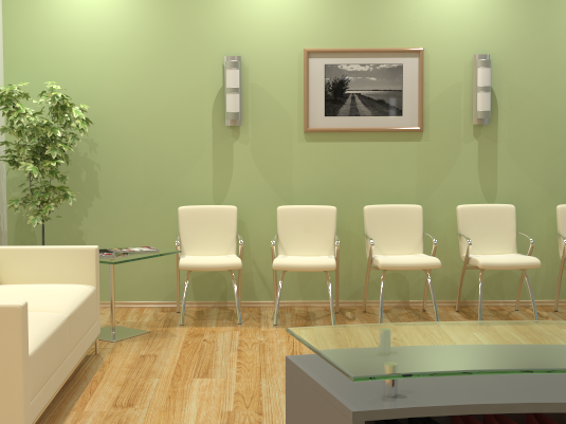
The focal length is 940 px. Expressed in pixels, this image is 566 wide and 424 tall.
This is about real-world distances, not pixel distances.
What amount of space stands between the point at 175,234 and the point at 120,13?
1907 millimetres

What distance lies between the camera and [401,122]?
25.9 ft

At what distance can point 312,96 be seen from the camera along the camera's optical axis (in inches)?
309

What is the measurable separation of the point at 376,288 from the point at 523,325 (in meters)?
6.04

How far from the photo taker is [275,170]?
7.89 metres

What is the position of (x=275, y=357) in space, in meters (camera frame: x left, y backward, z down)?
(0.05, -6.28, 0.97)

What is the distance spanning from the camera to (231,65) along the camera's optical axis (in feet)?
25.1

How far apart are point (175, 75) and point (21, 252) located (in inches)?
90.3

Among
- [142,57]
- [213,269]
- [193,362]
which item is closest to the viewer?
[193,362]

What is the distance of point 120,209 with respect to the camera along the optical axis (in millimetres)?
7889

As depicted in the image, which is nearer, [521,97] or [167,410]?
[167,410]

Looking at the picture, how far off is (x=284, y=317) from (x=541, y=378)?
5796 mm

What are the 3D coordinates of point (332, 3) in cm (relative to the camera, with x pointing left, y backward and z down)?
(-41, -778, -173)

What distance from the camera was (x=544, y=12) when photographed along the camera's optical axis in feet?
25.7

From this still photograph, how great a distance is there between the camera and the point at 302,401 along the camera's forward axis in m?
1.87

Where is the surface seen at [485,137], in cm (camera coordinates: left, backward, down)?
(-169, -791, -62)

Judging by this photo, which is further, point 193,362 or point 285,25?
point 285,25

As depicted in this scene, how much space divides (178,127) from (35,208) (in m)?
1.39

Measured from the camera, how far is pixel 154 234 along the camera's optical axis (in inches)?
312

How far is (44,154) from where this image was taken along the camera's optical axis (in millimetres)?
7302

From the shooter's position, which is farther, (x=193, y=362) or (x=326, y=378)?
(x=193, y=362)

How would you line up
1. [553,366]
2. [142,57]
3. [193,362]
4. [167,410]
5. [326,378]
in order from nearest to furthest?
[553,366], [326,378], [167,410], [193,362], [142,57]

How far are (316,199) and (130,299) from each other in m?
1.80
